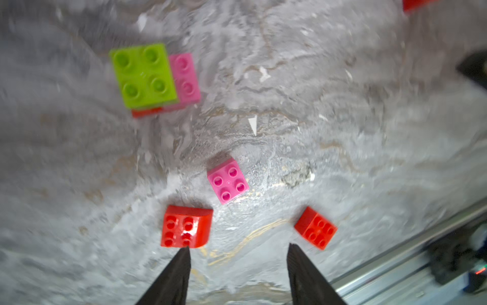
**Question:** Were both items moved onto the same ray from the camera without changing their distances, which would be the occluded one, the lime green brick located at x=143, y=75 or the red curved lego located at x=186, y=227?
**Answer:** the red curved lego

**Question:** If the lime green brick located at x=143, y=75 had been mistakenly moved to exactly where the pink brick located at x=227, y=180 is, which way would it need to go back in the image, left or right?
**Answer:** left

**Question:** Would the camera flash's light be stronger by the time it reached the pink brick located at x=227, y=180 than at the lime green brick located at x=143, y=75?
**Answer:** no

**Question:** From the camera's view, which of the two is not the leftmost: the pink brick located at x=227, y=180 or the lime green brick located at x=143, y=75?
**Answer:** the pink brick

